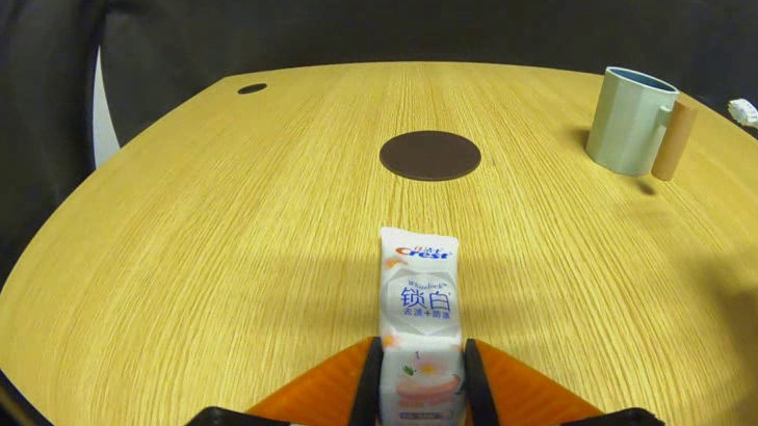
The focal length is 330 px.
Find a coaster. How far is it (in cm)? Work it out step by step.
Location: (429, 156)
Opposite edges: (379, 155), (480, 155)
Apparent size = 480 − 379 = 101 px
Physical size ≈ 5.8 cm
Depth = focal length × physical size / apparent size = 330 × 5.8 / 101 = 19.0 cm
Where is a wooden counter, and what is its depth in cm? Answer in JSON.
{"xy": [227, 257], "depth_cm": 12.9}
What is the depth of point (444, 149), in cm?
19.1
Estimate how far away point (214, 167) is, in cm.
17.6
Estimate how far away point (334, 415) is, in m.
0.07
